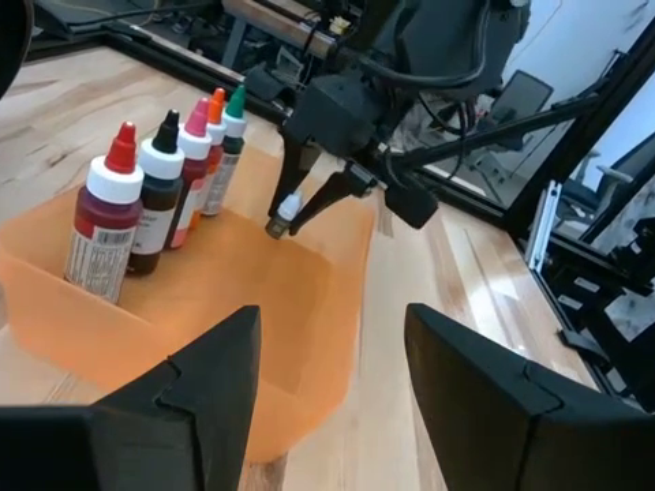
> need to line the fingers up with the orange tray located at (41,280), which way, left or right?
left
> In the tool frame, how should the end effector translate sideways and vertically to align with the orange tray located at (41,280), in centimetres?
left by 12.9 centimetres and down by 2.8 centimetres
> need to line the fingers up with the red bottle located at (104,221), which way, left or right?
left
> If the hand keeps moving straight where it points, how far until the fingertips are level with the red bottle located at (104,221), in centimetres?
13.1 centimetres
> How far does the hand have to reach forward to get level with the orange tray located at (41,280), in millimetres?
90 millimetres
